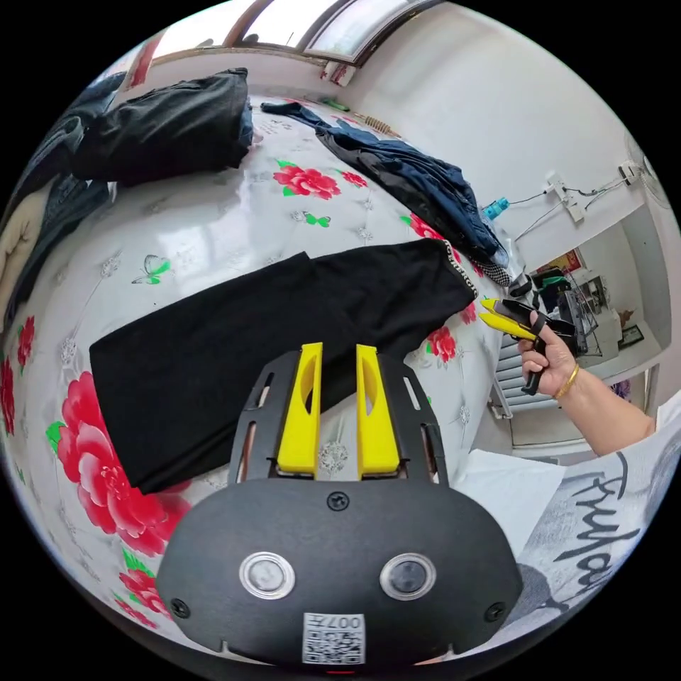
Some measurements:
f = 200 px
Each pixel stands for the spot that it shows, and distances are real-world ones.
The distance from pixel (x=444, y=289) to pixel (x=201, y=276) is 38.2 centimetres.
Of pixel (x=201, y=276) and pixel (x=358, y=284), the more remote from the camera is pixel (x=358, y=284).
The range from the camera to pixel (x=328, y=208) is 30.4 centimetres.
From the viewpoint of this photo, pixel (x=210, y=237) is 19.5 centimetres away.
